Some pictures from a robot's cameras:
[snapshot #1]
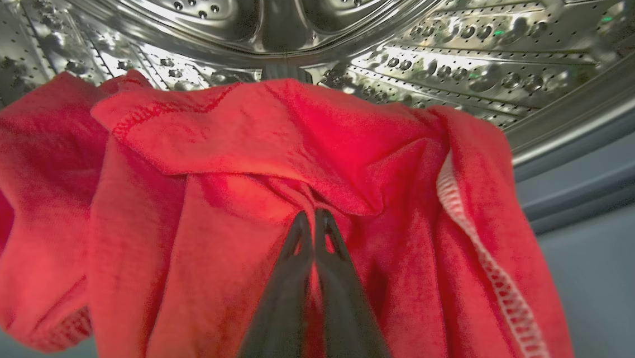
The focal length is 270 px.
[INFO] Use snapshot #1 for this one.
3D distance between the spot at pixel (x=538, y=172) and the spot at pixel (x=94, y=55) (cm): 35
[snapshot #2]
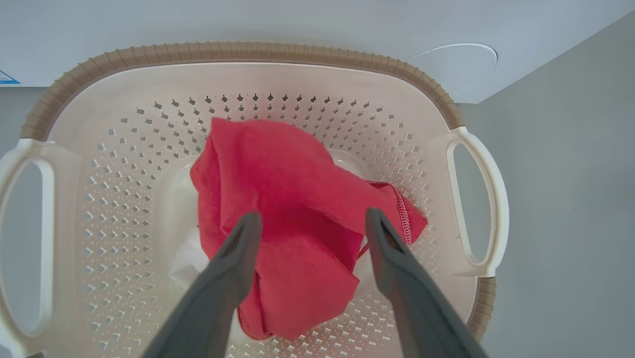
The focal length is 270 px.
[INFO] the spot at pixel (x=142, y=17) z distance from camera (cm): 18
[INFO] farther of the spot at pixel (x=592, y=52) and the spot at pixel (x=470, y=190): spot at pixel (x=592, y=52)
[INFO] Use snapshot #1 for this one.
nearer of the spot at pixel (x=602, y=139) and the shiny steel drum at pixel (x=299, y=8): spot at pixel (x=602, y=139)
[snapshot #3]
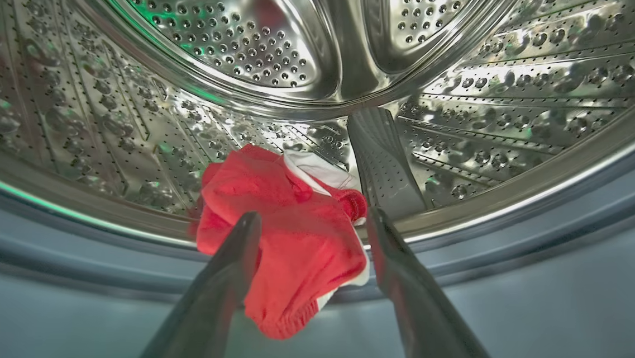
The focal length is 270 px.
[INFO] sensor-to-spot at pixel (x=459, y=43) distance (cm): 33
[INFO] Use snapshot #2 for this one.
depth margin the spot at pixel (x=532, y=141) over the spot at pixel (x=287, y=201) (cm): 24
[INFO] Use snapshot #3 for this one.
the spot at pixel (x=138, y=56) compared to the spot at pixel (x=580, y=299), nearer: spot at pixel (x=580, y=299)
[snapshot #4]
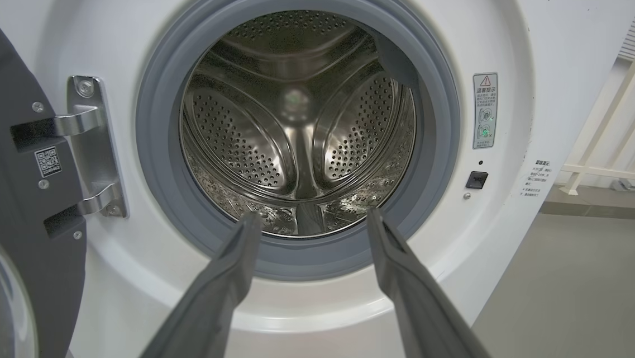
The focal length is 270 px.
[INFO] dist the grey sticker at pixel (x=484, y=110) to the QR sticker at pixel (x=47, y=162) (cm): 40
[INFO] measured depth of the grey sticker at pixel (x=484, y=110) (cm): 28
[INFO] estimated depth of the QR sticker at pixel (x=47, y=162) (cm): 20
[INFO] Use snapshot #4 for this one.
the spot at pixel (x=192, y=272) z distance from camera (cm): 33
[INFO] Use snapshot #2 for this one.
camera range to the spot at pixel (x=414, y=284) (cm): 7
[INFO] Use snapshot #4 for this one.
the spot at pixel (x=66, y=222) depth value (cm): 23
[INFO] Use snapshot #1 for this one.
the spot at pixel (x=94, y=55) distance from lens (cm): 25
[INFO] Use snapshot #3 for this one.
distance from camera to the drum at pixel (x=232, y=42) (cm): 34
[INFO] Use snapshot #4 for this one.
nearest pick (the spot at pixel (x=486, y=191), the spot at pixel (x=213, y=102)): spot at pixel (x=486, y=191)
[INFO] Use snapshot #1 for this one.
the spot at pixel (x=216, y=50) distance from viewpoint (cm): 33
